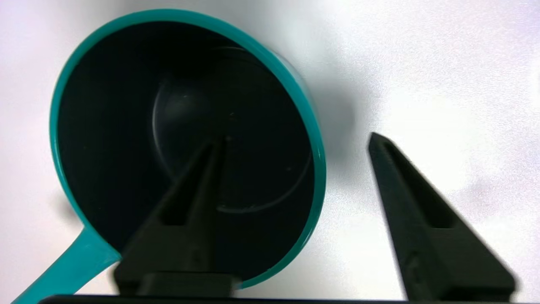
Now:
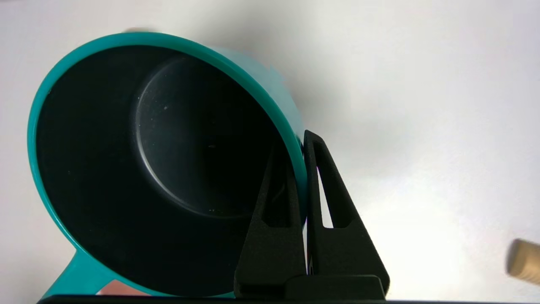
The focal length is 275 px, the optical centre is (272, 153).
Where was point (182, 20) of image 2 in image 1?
out of view
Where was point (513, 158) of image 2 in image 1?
[496, 209]
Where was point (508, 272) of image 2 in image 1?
out of view
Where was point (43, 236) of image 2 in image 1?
out of view
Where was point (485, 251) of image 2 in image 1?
out of view
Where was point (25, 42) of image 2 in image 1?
out of view
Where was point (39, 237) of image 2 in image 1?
out of view
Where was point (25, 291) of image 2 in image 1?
out of view
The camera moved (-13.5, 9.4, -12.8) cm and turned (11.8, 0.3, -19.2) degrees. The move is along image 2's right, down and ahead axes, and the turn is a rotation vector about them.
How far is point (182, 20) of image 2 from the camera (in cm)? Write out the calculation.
In image 1: out of view, so can't triangulate
Estimated depth ≈ 35.4 cm
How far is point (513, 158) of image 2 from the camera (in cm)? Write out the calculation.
In image 1: (496, 209)
Lens distortion: small
With the camera's turn undone = (496, 209) rotated by (-11.8, -0.3, 19.2) degrees = (472, 350)
Disparity in y = 350 - 158 = 192 px
Pixels from centre = 350 - 153 = 197 px
Depth = (focal length × move down - pixels from centre × move ahead) / disparity = (275 × 9.4 - 197 × (-12.8)) / 192 = (2585 - (-2521.6)) / 192 = 5106.6 / 192 = 26.6 cm
